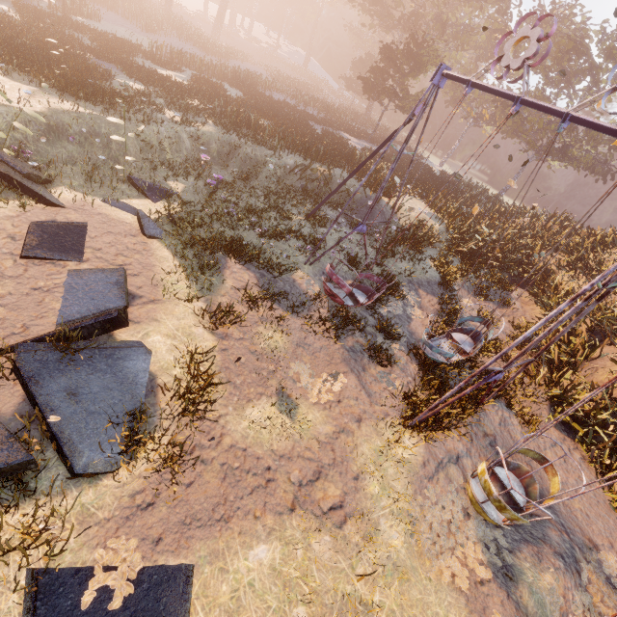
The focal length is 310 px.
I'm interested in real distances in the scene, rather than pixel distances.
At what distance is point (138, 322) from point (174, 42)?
41.6 meters

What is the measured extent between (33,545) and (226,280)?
5.94 m

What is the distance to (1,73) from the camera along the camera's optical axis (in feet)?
34.2

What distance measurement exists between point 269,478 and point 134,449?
6.83 ft

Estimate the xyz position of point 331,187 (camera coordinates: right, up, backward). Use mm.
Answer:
(1213, 6477, -16516)

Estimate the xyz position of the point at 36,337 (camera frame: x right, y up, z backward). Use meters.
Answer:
(-4.59, -0.50, -5.20)

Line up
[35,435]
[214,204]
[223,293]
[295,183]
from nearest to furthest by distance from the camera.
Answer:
1. [35,435]
2. [223,293]
3. [214,204]
4. [295,183]

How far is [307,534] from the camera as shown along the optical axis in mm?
4617

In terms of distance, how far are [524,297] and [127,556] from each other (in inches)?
709

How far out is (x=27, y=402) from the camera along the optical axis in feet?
14.9

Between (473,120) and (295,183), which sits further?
(473,120)

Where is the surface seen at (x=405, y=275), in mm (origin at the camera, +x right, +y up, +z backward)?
(4066, 1396, -12945)

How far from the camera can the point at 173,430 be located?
5.01 meters

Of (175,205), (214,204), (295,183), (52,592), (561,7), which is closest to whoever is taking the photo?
(52,592)

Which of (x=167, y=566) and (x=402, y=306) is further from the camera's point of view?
(x=402, y=306)

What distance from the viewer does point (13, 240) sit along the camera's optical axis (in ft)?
21.9

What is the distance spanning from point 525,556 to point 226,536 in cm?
566

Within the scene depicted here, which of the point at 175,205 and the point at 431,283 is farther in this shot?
the point at 431,283

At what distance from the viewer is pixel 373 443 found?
6227 millimetres

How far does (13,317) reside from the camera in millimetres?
5414

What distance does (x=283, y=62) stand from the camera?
201 feet

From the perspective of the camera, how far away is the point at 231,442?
5.22m

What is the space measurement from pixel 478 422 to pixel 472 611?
368cm
